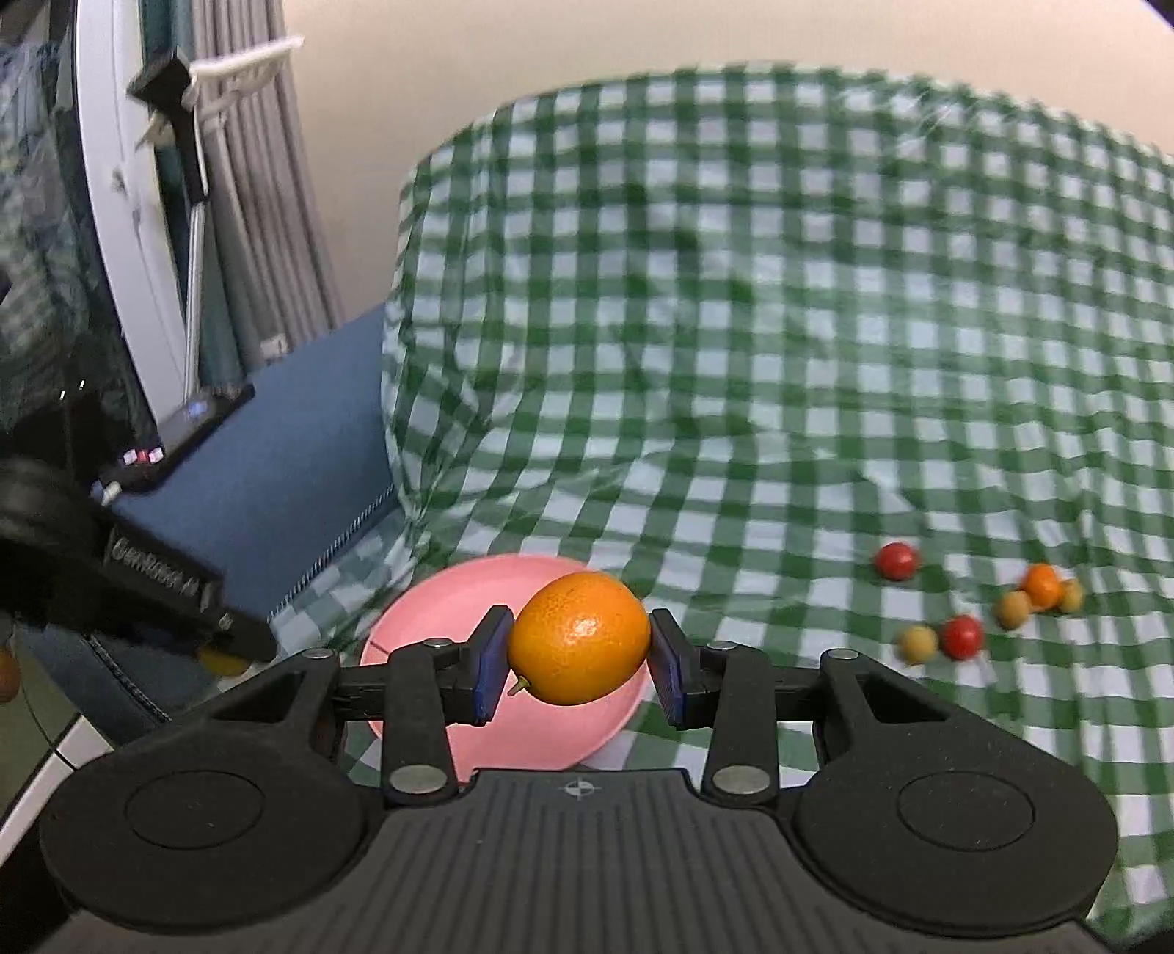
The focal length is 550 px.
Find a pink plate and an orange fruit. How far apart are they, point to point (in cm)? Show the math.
Pink plate: at (532, 733), depth ≈ 31.6 cm
Orange fruit: at (580, 637), depth ≈ 12.2 cm
Difference across the image ≈ 12.1 cm
Depth difference = 31.6 − 12.2 = 19.4 cm
Distance = √(difference across the image² + depth difference²) = √(12.1² + 19.4²) = 22.9 cm
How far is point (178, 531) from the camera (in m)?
0.31
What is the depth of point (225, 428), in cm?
38.4
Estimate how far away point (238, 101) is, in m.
0.58
